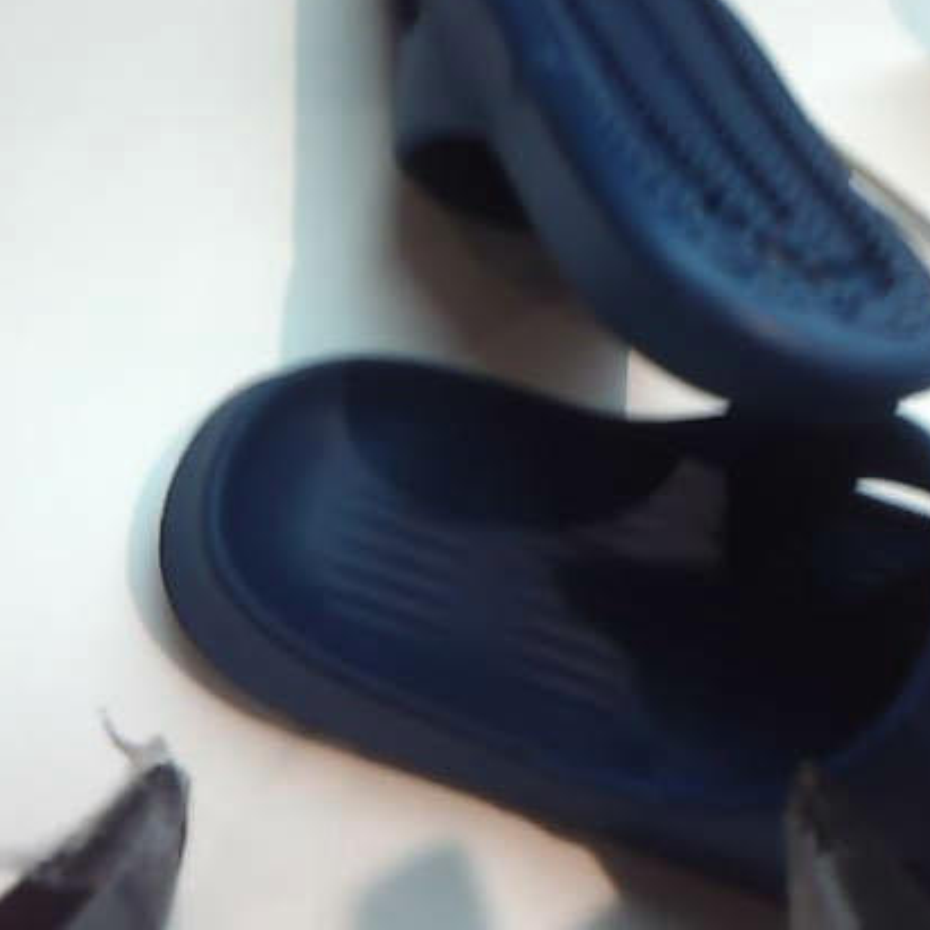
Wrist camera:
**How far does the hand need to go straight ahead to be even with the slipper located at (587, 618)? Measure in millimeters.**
Approximately 119 millimeters

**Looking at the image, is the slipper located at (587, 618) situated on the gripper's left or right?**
Right

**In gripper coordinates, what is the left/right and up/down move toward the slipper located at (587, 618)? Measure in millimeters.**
Right by 10 millimeters, down by 83 millimeters

